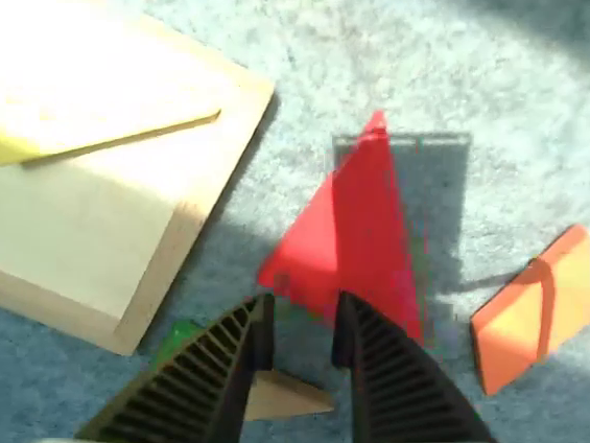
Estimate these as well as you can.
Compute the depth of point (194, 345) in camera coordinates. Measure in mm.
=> roughly 102 mm
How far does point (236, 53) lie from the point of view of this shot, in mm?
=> roughly 121 mm
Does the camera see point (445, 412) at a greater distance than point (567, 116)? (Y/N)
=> N
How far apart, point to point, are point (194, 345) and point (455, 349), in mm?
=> roughly 109 mm
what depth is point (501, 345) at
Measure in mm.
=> roughly 157 mm
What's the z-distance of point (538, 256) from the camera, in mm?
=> roughly 146 mm
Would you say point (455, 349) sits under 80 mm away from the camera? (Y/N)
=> N
